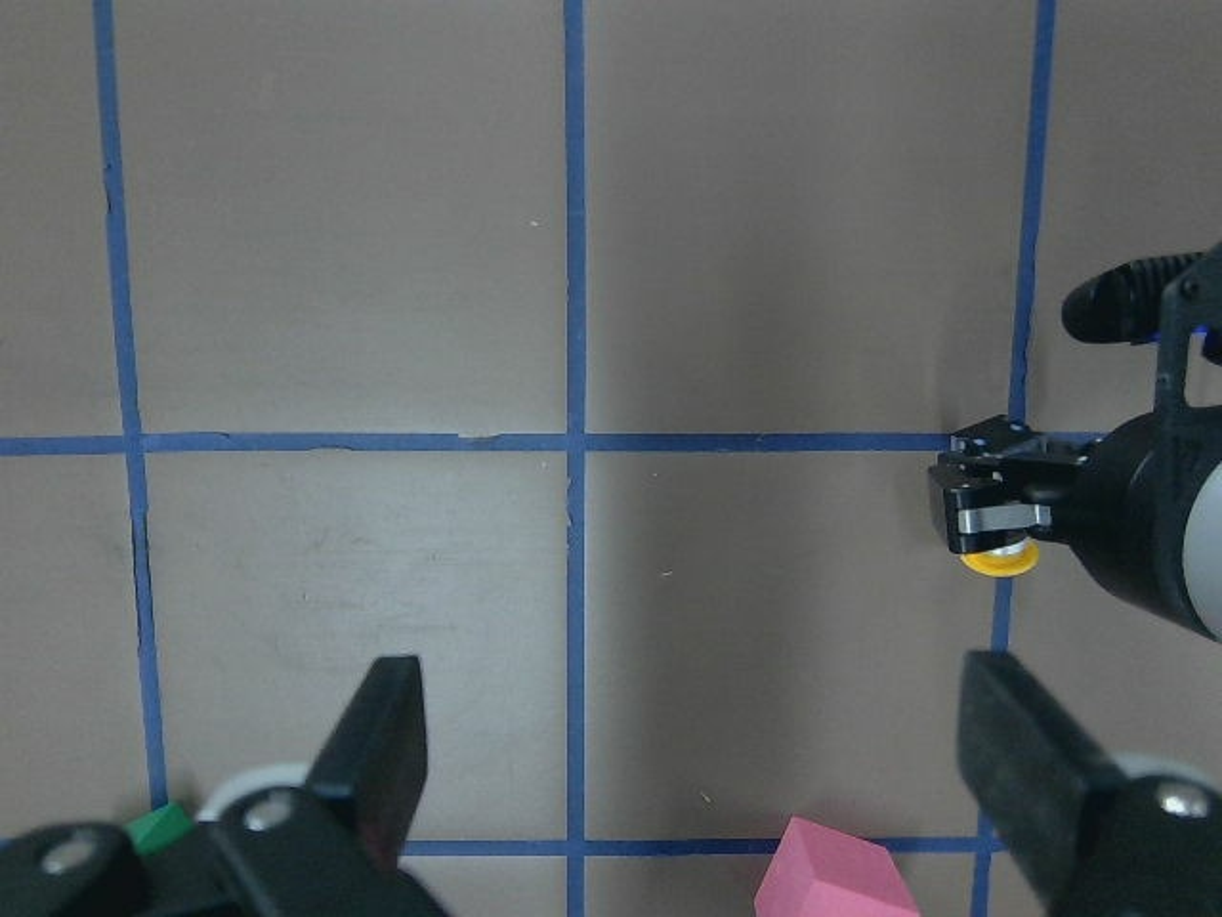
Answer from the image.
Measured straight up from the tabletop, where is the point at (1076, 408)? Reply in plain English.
The point at (1076, 408) is 0.0 cm above the tabletop.
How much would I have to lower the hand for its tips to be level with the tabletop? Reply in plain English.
To bring its tips level with the tabletop, the hand must descend 32.9 cm.
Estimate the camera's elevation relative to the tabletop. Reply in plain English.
The lens's height over the tabletop is 48.1 cm.
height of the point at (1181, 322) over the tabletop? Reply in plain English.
Measured up from the tabletop, the point at (1181, 322) is at 21.5 cm.
